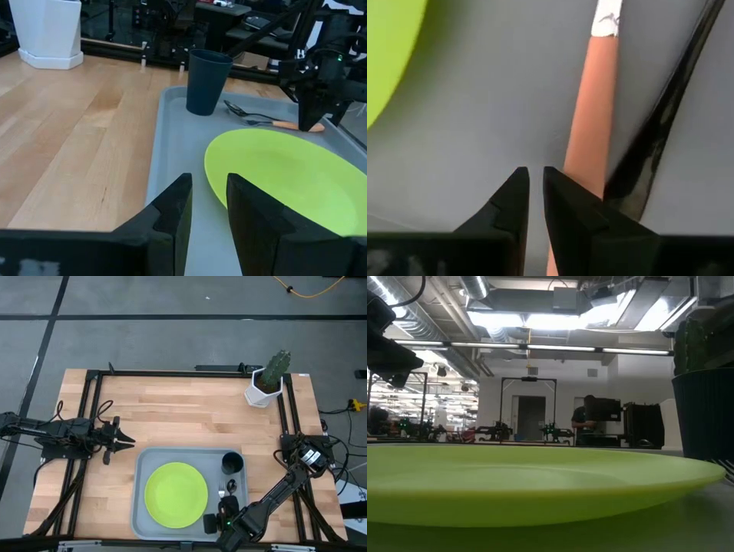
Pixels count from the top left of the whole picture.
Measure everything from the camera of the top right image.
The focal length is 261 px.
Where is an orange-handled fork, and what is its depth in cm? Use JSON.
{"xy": [594, 108], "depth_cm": 9.0}
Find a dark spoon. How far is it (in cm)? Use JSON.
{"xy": [672, 92], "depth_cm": 9.2}
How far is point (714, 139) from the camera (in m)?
0.092
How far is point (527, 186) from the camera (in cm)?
8.4
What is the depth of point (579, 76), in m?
0.100
